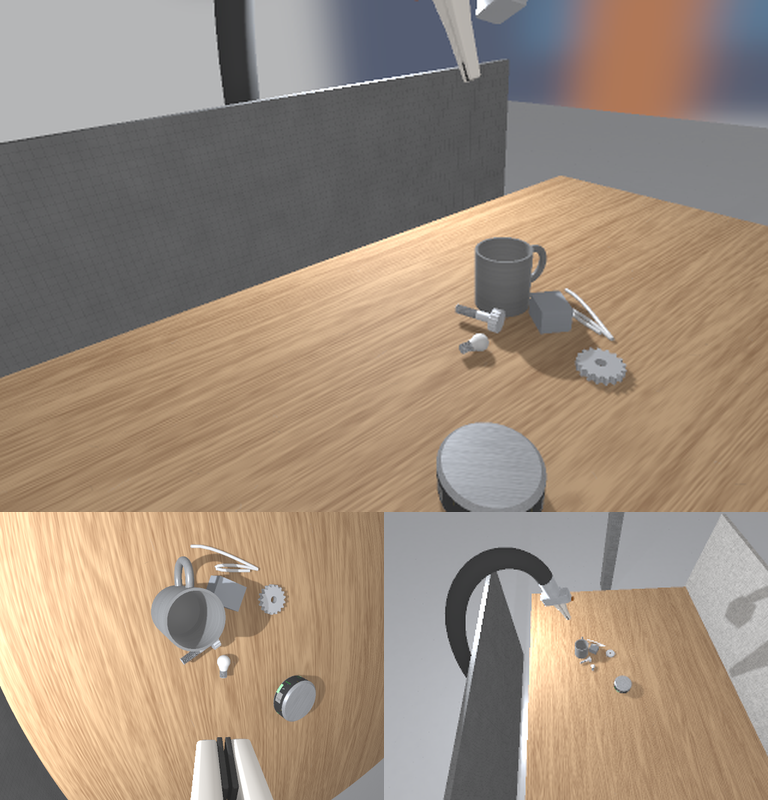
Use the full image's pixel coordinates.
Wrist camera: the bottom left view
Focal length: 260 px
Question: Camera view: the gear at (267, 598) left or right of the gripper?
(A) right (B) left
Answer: (A)

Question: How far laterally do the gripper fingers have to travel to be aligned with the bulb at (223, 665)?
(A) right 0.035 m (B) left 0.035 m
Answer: (A)

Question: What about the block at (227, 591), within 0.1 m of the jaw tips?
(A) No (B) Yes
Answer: (A)

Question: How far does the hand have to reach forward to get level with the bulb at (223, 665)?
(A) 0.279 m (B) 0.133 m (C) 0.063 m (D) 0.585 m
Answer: (A)

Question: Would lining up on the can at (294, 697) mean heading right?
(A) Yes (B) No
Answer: (A)

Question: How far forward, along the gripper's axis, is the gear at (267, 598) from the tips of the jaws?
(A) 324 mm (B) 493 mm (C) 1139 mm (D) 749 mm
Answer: (A)

